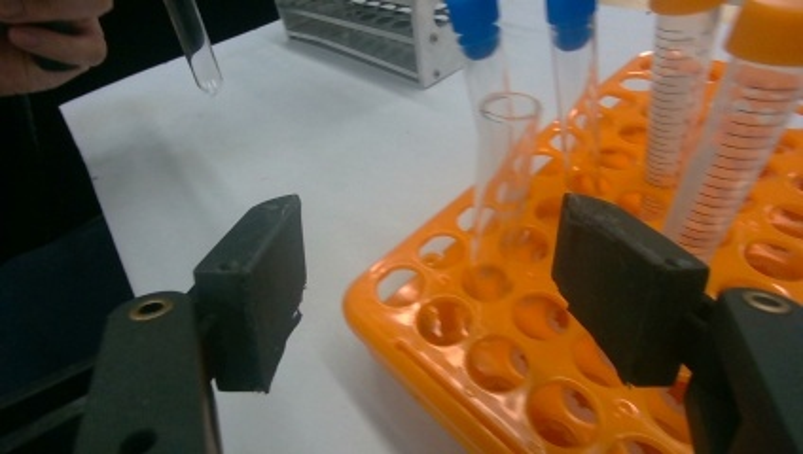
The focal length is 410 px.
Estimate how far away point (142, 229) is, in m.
0.28
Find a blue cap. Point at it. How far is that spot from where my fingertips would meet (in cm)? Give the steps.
Where the fingertips would meet: at (433, 250), depth ≈ 11.2 cm
Blue cap: at (480, 33), depth ≈ 13.0 cm
Forward = object depth − fingertip depth = 13.0 − 11.2 = 1.8 cm
Right of the fingertips ≈ 1.6 cm
Down from the fingertips ≈ -6.8 cm
Distance = √(forward² + right² + down²) = √(1.8² + 1.6² + (-6.8)²) = 7.2 cm
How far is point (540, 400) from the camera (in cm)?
11.9
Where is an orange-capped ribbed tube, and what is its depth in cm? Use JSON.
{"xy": [766, 42], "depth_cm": 8.8}
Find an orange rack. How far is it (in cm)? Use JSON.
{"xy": [485, 349], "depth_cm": 13.3}
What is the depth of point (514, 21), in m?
0.43
